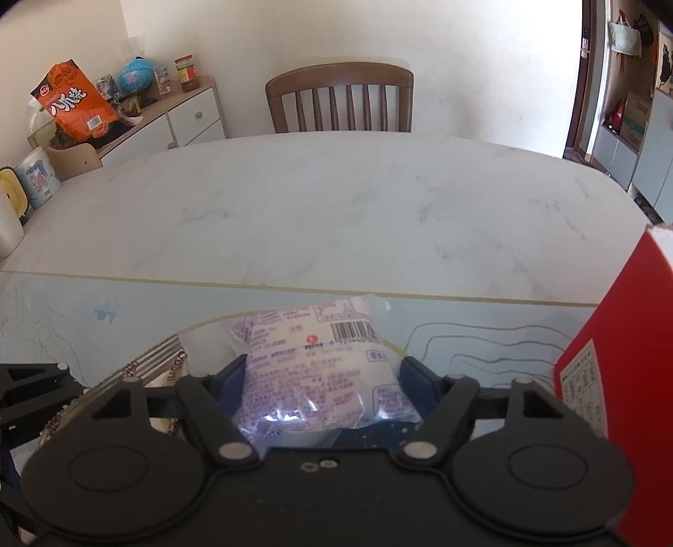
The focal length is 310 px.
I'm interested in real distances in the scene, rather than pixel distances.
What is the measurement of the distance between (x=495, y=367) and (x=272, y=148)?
1.219 ft

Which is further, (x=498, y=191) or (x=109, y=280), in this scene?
(x=498, y=191)

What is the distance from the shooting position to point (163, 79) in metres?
0.86

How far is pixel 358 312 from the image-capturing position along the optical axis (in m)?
0.14

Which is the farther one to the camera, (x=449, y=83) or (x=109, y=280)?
(x=449, y=83)

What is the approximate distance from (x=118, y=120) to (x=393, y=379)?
0.80 meters

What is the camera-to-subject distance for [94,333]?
0.21 m

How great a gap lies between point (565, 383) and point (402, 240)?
16.1cm

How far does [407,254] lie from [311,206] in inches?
4.16

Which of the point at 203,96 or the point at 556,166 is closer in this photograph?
the point at 556,166

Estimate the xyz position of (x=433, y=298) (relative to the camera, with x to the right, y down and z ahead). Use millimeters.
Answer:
(69, 7, 202)

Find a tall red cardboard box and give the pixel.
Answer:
[623,379]

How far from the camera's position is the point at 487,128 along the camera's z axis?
2.893 ft

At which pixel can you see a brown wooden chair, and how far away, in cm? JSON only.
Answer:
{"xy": [340, 74], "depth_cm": 79.5}

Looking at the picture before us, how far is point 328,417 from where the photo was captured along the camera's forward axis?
0.357 ft

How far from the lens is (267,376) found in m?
0.12

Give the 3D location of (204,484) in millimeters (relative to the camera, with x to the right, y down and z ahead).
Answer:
(-21, 34, 43)

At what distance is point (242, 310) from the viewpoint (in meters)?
0.21

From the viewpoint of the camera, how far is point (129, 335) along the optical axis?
8.07 inches

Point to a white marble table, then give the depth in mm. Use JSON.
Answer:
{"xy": [337, 202], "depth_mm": 286}
